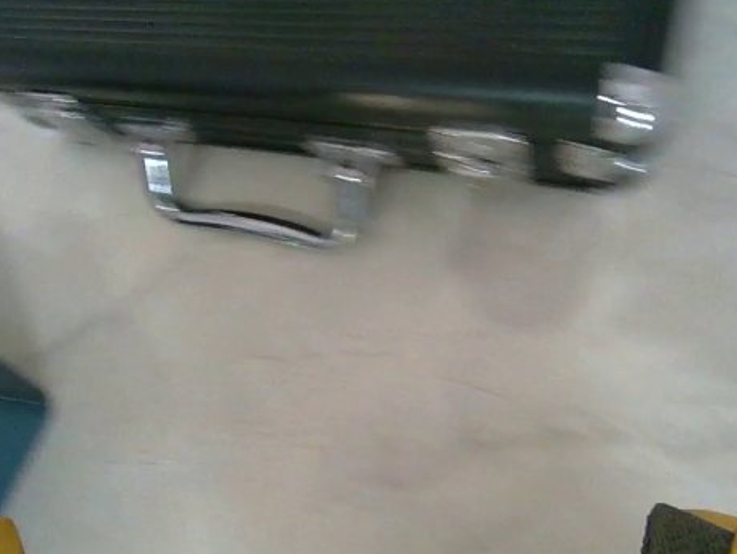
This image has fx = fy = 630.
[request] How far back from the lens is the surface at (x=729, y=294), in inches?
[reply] I'd say 8.6 in.
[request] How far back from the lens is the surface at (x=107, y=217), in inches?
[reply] I'd say 12.0 in.
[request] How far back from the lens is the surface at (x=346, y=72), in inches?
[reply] I'd say 8.3 in.
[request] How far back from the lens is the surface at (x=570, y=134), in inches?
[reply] I'd say 7.7 in.
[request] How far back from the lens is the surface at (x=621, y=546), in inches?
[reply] I'd say 8.0 in.
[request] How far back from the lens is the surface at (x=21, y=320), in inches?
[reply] I'd say 11.9 in.
